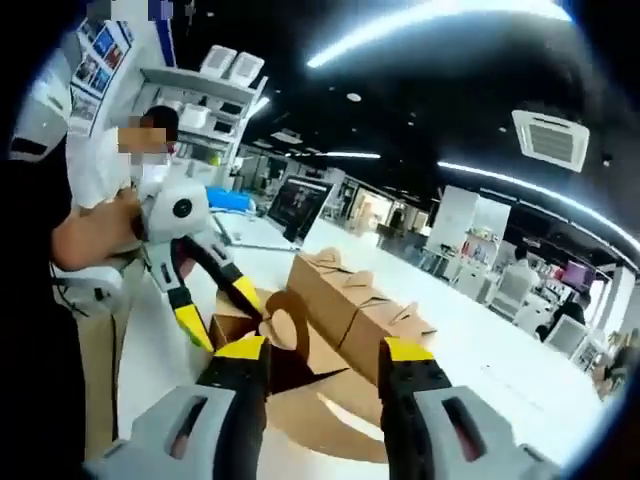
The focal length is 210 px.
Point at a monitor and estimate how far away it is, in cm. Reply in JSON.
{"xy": [301, 199], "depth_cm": 79.1}
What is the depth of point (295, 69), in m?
2.337
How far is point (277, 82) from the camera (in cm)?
283.5
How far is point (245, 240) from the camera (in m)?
0.614
